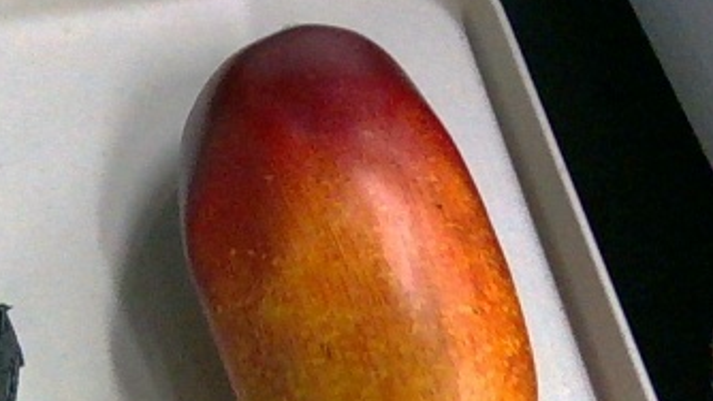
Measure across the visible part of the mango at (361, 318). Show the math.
Real size ≈ 5.4 cm
Edge pixels: (225, 366), (507, 268)
Size in the image = √((507 − 225)² + (366 − 268)²) = 299 px
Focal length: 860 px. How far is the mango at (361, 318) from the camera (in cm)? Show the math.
Distance from the camera = focal length × real size / size in the image = 860 × 5.4 / 299 = 15.5 cm
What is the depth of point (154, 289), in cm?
19.9
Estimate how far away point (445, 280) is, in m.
0.146
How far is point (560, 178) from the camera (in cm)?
20.3
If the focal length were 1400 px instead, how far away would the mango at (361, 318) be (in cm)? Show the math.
Distance from the camera = focal length × real size / size in the image = 1400 × 5.4 / 299 = 25.3 cm
